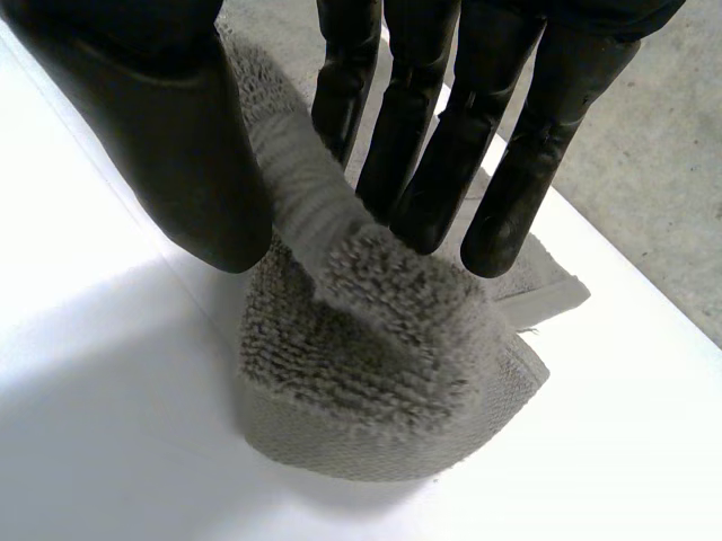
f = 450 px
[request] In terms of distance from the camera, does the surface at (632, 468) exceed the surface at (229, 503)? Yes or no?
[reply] Yes
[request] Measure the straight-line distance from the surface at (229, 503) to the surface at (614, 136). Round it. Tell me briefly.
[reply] The 3D distance between the surface at (229, 503) and the surface at (614, 136) comes to 23 in.
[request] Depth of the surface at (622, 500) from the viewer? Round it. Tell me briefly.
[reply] Along the camera's viewing axis, the surface at (622, 500) is 8 in out.
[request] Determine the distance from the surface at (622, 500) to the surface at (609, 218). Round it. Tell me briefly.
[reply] The distance of the surface at (622, 500) from the surface at (609, 218) is about 17 in.
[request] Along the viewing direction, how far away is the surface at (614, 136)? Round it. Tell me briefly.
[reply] The surface at (614, 136) is at a depth of 21 in.
